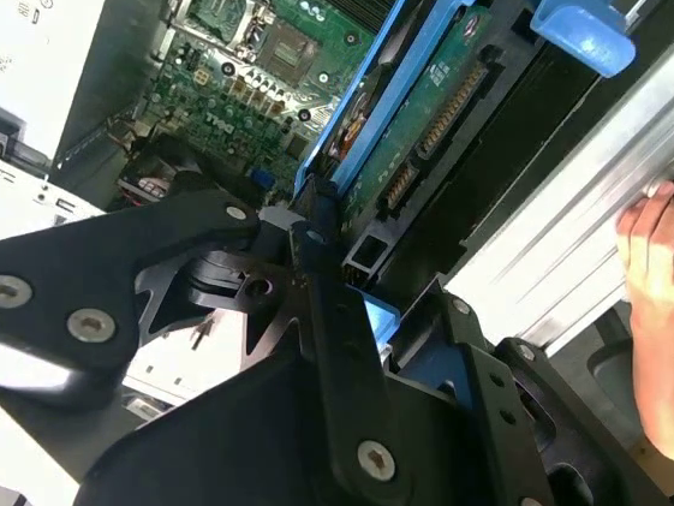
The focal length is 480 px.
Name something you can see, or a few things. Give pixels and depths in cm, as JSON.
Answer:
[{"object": "pale panel", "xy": [22, 52], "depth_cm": 26.2}, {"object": "motherboard", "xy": [249, 64], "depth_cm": 39.6}]

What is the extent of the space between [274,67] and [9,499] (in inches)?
49.65

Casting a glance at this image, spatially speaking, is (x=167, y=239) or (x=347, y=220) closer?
(x=167, y=239)

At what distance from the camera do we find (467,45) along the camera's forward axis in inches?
4.50

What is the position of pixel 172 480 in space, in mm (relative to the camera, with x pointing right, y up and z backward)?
(-20, -27, -56)

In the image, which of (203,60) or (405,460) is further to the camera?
(203,60)

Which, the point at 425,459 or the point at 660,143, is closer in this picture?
the point at 425,459

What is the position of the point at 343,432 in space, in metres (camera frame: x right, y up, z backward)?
(0.001, -0.025, -0.065)

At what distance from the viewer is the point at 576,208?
48.7 cm

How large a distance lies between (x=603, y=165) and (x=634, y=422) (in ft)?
1.448

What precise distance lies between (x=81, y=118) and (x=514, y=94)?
0.287 meters

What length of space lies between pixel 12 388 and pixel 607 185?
1.714 ft

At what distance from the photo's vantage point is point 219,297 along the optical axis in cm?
10.7

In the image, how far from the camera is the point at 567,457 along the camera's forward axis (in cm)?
9.7

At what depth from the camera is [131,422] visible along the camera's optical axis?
0.067 meters

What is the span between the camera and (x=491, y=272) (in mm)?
531

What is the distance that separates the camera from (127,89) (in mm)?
372

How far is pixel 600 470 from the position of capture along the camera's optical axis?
0.091 meters
